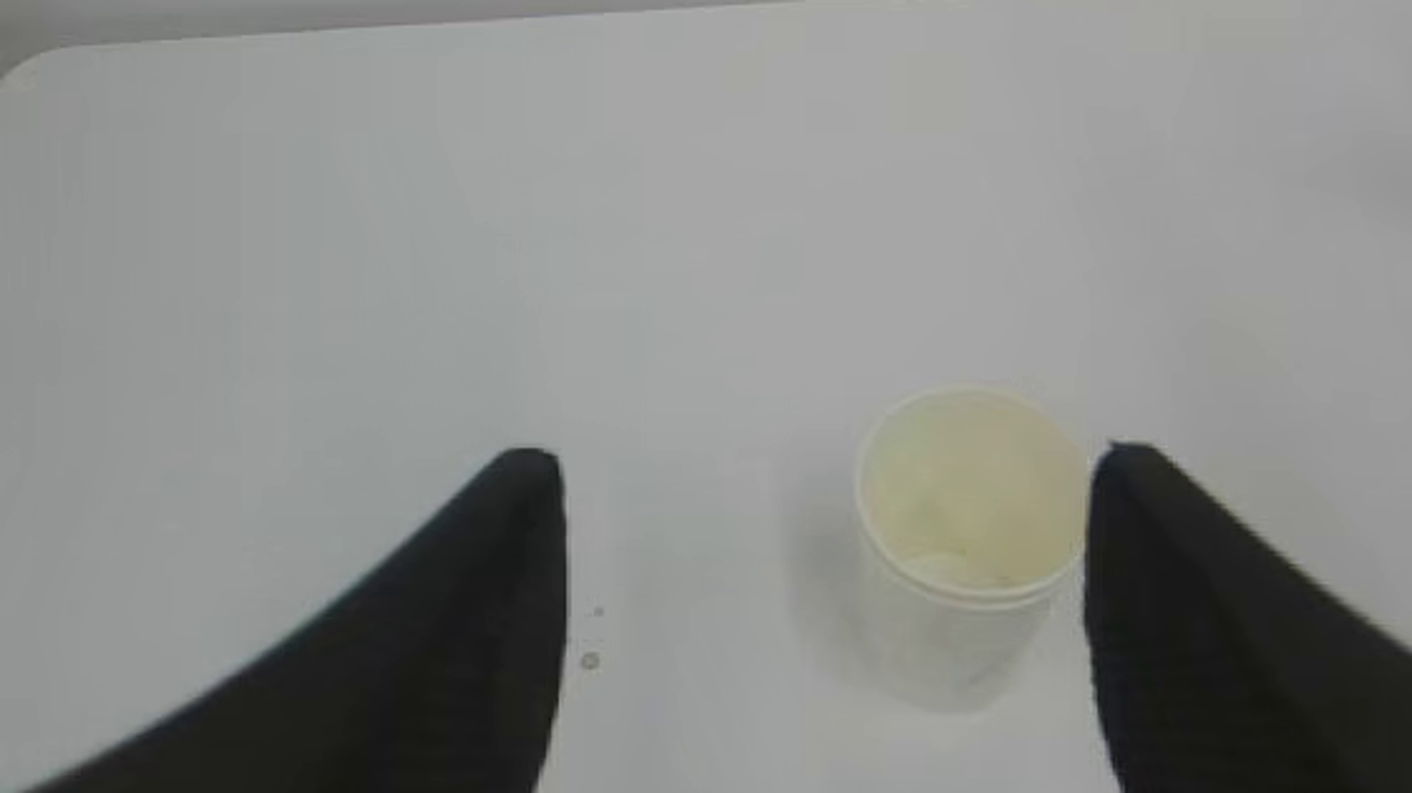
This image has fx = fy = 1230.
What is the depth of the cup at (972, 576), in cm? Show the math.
Physical size ≈ 10.2 cm
Edge pixels: (972, 388), (972, 708)
Size in pixels = 708 − 388 = 320 px
Depth = focal length × physical size / size in pixels = 1230 × 10.2 / 320 = 39.2 cm
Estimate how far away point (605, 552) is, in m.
0.442
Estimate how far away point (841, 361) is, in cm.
51.0
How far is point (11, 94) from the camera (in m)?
0.628
